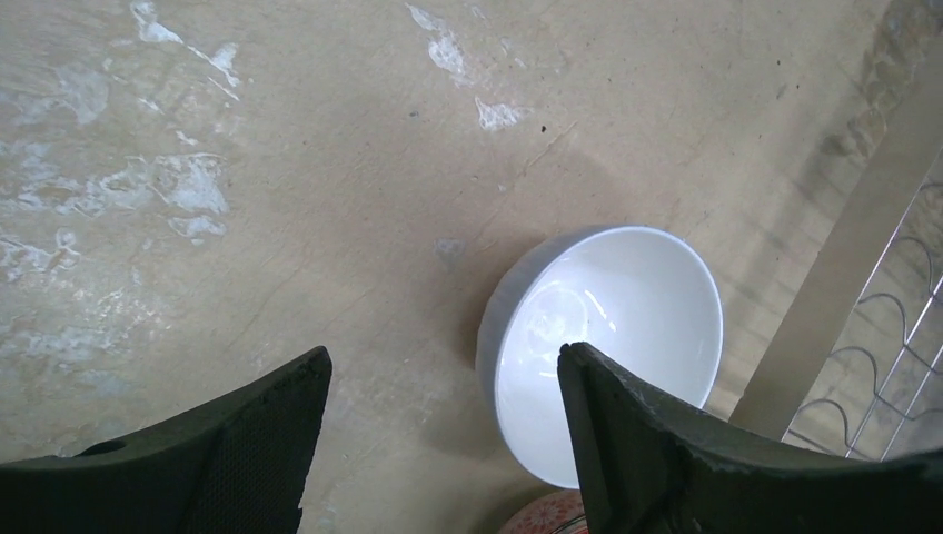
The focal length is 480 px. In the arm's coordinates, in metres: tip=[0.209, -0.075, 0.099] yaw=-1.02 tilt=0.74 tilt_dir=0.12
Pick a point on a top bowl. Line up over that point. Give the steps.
Top bowl: at (611, 286)
Where the gripper would land: (395, 294)
Error right in the picture ≈ 0.110 m
Error up in the picture ≈ 0.000 m
Picture right, in the arm's axes = (cos(yaw), sin(yaw)) = (cos(-1.02), sin(-1.02)) = (0.523, -0.852)
Picture up, in the arm's axes = (-sin(yaw), cos(yaw)) = (0.852, 0.523)
Move = error right × picture right + error up × picture up = 0.110 × (0.523, -0.852) + 0.000 × (0.852, 0.523) = (0.058, -0.094) m
Goal = tip + move = (0.209, -0.075) + (0.058, -0.094) = (0.267, -0.169) m
Length of the move = √(0.058² + (-0.094)²) = 0.110 m
Already lined up (within 0.02 m)? 0.110 ≥ 0.02, so no
